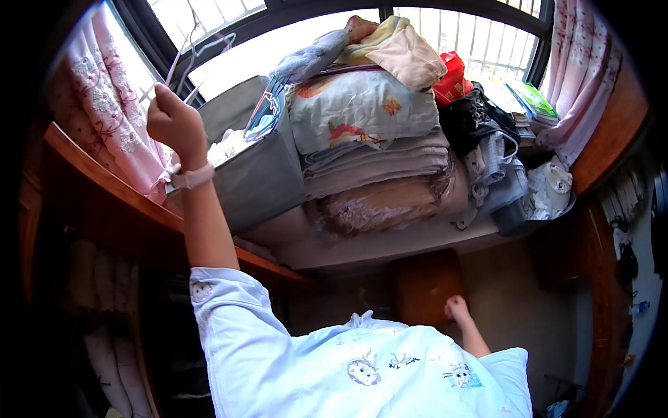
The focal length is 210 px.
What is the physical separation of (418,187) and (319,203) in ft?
1.142

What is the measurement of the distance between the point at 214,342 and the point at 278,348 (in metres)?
0.087

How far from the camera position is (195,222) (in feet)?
0.766

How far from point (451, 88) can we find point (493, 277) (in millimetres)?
1261

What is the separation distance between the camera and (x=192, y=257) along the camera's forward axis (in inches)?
9.52

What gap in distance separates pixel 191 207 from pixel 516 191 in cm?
98.5

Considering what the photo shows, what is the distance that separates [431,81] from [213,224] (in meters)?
0.579

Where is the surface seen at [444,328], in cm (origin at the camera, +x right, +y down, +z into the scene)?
(51.8, 54.1, 91.3)

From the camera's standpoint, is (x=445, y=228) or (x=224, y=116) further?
(x=445, y=228)

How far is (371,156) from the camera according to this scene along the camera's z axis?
0.661 meters

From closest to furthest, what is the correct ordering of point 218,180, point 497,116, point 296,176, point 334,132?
point 218,180 → point 296,176 → point 334,132 → point 497,116

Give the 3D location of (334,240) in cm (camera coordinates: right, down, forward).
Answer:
(-3.7, 6.9, 82.8)

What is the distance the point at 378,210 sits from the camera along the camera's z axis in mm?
708

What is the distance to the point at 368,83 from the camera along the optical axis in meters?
0.491

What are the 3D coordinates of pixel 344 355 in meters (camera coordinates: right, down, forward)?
(0.000, 0.168, 0.233)

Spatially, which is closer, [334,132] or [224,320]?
[224,320]

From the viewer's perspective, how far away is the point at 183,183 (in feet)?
0.648

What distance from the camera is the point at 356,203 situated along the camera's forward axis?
2.328ft

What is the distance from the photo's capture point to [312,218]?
764 mm

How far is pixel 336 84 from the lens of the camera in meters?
0.499

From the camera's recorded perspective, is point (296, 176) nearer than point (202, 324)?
No

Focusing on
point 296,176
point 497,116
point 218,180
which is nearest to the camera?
point 218,180

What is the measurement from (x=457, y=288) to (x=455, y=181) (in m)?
0.613
